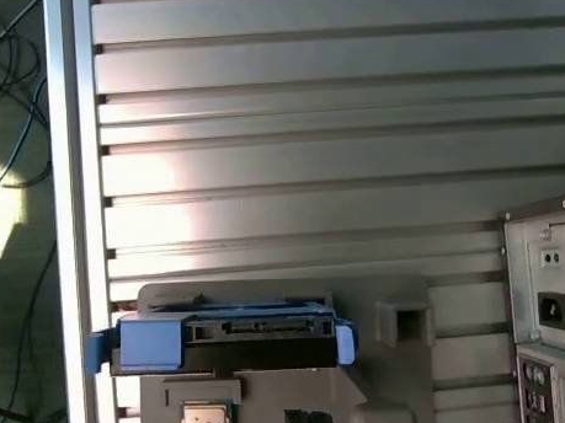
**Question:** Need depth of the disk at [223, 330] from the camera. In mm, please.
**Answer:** 212

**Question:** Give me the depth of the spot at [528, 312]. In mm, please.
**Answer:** 357

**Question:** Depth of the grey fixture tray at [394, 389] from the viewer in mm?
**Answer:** 357

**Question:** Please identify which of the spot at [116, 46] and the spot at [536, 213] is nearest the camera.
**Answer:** spot at [536, 213]

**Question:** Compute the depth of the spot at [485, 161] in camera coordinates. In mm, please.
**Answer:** 384

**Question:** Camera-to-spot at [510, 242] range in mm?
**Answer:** 366

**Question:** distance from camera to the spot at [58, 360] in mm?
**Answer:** 1161

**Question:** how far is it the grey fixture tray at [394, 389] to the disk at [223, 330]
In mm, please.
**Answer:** 200

